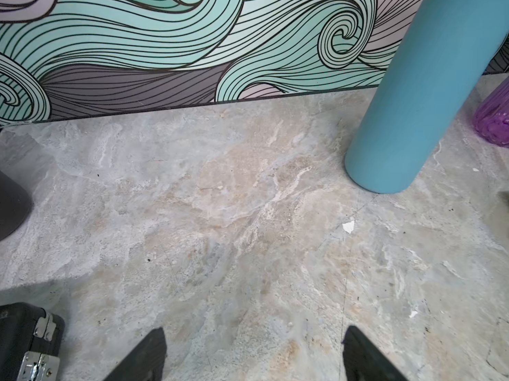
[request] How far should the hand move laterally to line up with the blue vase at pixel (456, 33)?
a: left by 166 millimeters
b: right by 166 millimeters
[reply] b
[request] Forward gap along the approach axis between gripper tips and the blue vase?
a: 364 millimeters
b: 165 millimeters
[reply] b
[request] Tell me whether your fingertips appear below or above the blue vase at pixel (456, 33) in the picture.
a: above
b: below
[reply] b
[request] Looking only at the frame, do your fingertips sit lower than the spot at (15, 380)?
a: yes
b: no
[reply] b
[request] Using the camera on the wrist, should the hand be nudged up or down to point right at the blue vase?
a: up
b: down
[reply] a
